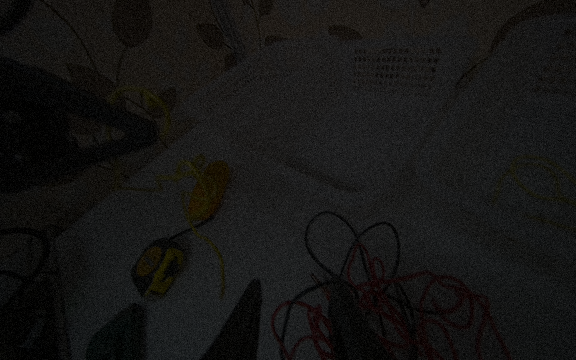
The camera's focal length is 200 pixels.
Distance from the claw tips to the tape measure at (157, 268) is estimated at 28.7 cm.
